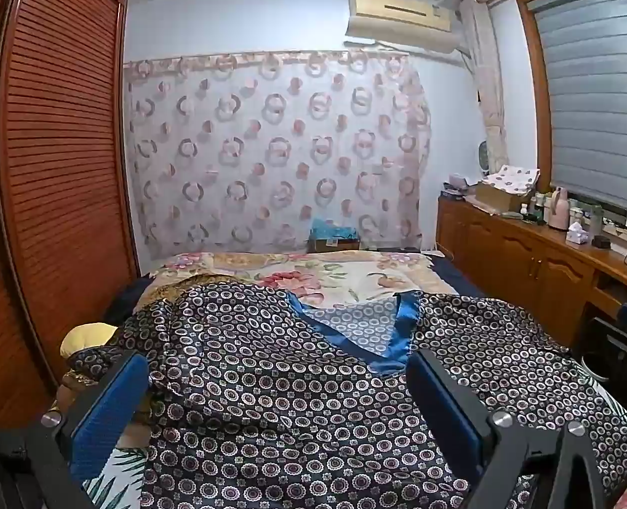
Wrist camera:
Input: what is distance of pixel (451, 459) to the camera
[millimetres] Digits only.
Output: 71
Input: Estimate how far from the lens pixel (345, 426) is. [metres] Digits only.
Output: 0.273
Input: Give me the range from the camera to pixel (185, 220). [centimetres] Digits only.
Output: 210.3
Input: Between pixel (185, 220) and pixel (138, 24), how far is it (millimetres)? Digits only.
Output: 1683
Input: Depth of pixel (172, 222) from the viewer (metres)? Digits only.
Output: 2.092
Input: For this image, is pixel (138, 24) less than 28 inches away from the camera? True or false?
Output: false
